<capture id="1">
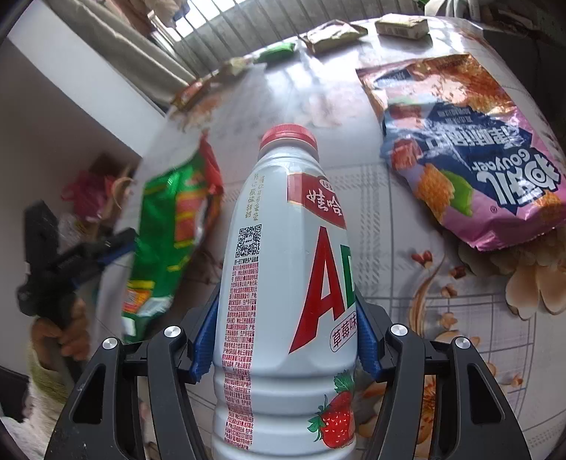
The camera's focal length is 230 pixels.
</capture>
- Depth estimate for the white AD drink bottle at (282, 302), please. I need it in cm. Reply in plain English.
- The camera is 7.8 cm from the white AD drink bottle at (282, 302).
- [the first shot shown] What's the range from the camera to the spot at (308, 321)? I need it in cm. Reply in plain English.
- The camera is 7.5 cm from the spot at (308, 321).
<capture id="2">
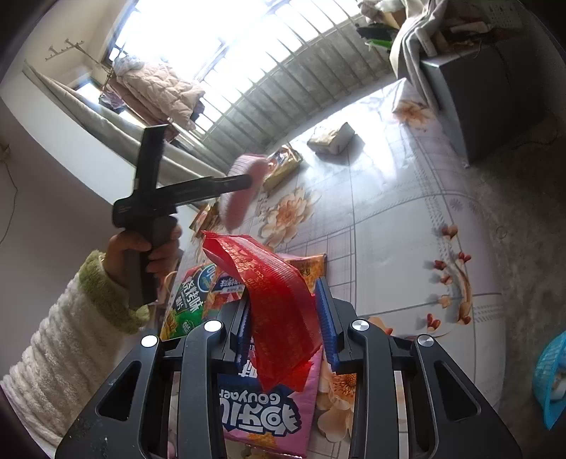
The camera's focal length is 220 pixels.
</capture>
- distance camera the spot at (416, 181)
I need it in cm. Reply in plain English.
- The spot at (416, 181) sits about 19.8 cm away.
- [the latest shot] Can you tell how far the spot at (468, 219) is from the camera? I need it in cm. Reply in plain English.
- Somewhere near 14.8 cm.
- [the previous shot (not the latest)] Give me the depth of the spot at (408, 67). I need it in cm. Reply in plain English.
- The camera is 16.8 cm from the spot at (408, 67).
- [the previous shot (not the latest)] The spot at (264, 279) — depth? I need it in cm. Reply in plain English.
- Roughly 8.3 cm from the viewpoint.
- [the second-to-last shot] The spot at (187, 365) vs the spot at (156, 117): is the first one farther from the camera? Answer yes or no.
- No.
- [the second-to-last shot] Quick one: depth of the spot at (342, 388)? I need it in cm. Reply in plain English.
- Maybe 6.6 cm.
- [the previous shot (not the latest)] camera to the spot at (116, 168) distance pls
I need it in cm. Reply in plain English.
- 95.2 cm from the camera.
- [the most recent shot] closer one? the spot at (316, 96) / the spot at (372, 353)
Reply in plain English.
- The spot at (372, 353) is closer.
